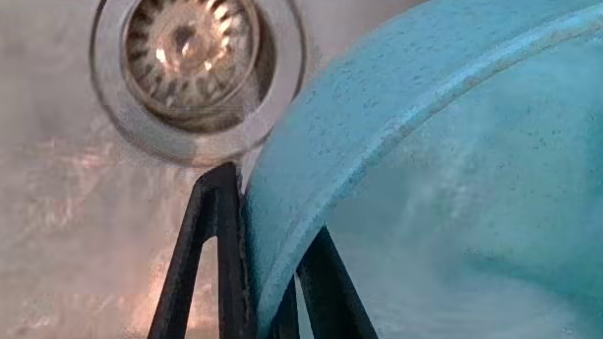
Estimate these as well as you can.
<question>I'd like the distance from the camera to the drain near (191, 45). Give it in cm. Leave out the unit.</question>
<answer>34.1</answer>
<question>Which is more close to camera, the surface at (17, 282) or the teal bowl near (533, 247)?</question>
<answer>teal bowl near (533, 247)</answer>
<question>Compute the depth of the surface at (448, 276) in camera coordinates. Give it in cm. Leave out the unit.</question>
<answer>18.9</answer>
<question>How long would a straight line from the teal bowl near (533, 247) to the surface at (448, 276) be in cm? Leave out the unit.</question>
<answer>2.4</answer>
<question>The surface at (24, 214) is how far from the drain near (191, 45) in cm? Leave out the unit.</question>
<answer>12.5</answer>
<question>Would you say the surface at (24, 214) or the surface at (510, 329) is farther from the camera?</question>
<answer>surface at (24, 214)</answer>
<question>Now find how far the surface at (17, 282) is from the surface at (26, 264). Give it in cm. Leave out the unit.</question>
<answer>1.0</answer>
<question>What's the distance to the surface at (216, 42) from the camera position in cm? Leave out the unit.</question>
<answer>34.6</answer>
